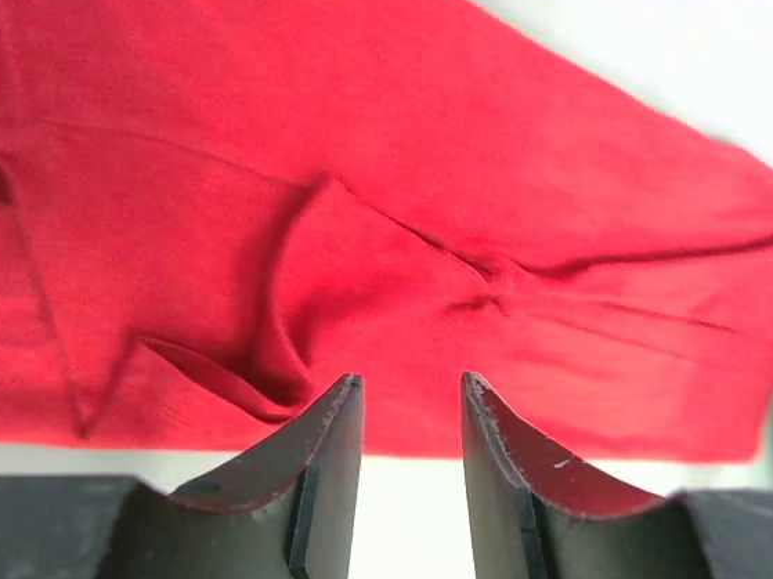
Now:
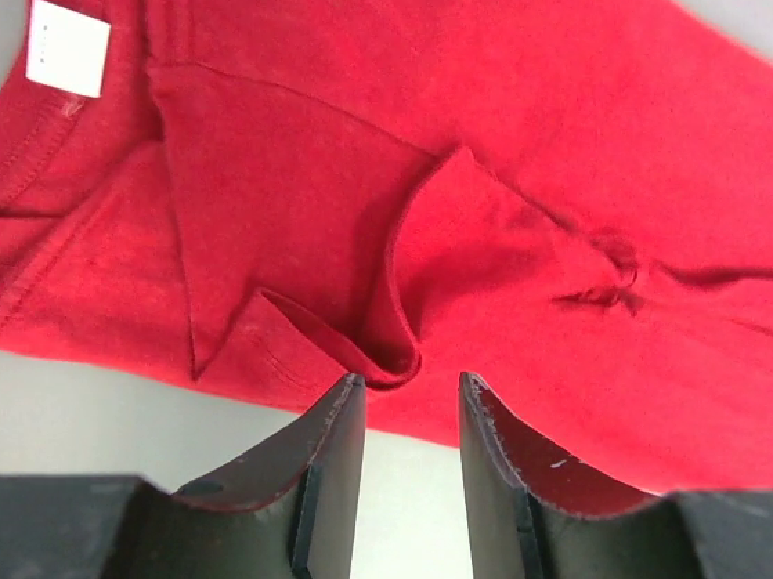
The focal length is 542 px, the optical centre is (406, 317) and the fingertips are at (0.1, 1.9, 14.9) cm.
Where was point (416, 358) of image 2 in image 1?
[309, 387]
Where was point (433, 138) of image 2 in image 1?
[302, 173]
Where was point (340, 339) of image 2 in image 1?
[231, 377]
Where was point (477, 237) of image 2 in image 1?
[355, 262]
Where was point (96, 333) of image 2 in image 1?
out of view
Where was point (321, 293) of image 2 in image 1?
[206, 335]
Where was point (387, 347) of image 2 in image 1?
[278, 380]
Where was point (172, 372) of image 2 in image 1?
[54, 435]
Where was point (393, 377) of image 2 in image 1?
[286, 409]
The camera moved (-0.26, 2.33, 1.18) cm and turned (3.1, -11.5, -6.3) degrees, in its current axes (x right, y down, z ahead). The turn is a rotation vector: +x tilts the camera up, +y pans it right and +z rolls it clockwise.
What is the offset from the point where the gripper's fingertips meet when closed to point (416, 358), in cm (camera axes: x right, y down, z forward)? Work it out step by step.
Match in image 1: (309, 387)
Lens distortion: small
Corrected for the turn = (309, 387) rotated by (-3.1, 11.5, 6.3) degrees = (410, 411)
Parallax in y = 411 - 358 = 53 px
Pixels from centre = 411 - 317 = 94 px
Depth = (focal length × move down - pixels from centre × move ahead) / parallax = (542 × 2.33 - 94 × 1.18) / 53 = (1262.86 - 110.92) / 53 = 1151.94 / 53 = 21.7 cm
Right of the camera = (x - centre x) × depth / focal length = (416 - 406) × 21.7 / 542 = 0.4 cm
Down from the camera = (y - centre y) × depth / focal length = (358 - 317) × 21.7 / 542 = 1.6 cm
From the fingertips = (right, down, depth) - fingertips = (0.4, 1.6, 21.7) - (0.1, 1.9, 14.9) = (0.3, -0.3, 6.8) cm
Between the fingers? no
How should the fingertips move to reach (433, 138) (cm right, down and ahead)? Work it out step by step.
Match in image 1: (302, 173)
Lens distortion: small
Corrected for the turn = (302, 173) rotated by (-3.1, 11.5, 6.3) degrees = (427, 202)
Parallax in y = 202 - 138 = 64 px
Pixels from centre = 202 - 317 = -115 px
Depth = (focal length × move down - pixels from centre × move ahead) / parallax = (542 × 2.33 - (-115) × 1.18) / 64 = (1262.86 - (-135.7)) / 64 = 1398.56 / 64 = 21.9 cm
Right of the camera = (x - centre x) × depth / focal length = (433 - 406) × 21.9 / 542 = 1.1 cm
Down from the camera = (y - centre y) × depth / focal length = (138 - 317) × 21.9 / 542 = -7.2 cm
From the fingertips = (right, down, depth) - fingertips = (1.1, -7.2, 21.9) - (0.1, 1.9, 14.9) = (1.0, -9.1, 7.0) cm
Between the fingers? no
